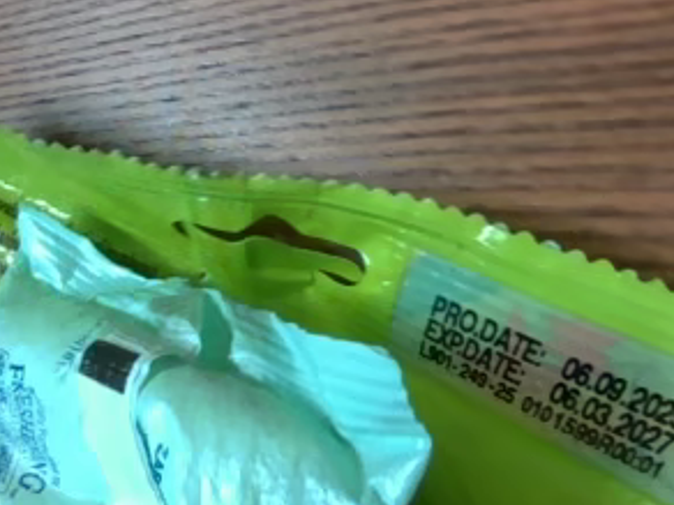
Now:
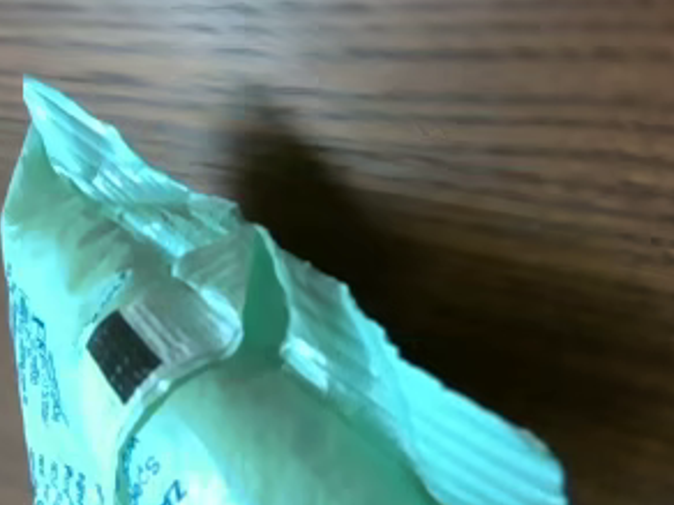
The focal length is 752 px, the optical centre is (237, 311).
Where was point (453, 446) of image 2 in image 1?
moved
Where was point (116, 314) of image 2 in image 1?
moved
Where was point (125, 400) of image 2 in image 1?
moved
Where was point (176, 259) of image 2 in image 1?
moved
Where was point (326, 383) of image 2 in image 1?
moved
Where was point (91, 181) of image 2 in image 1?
moved
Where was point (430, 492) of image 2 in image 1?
moved
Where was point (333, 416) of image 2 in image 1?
moved
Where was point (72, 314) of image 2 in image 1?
moved
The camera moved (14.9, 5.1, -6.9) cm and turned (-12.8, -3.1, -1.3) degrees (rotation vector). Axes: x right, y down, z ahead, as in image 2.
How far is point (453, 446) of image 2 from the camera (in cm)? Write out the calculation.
Same point in image 1: it moved, so can't triangulate
Estimated depth ≈ 7.2 cm
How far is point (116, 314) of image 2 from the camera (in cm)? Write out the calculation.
Same point in image 1: it moved, so can't triangulate
Estimated depth ≈ 7.9 cm
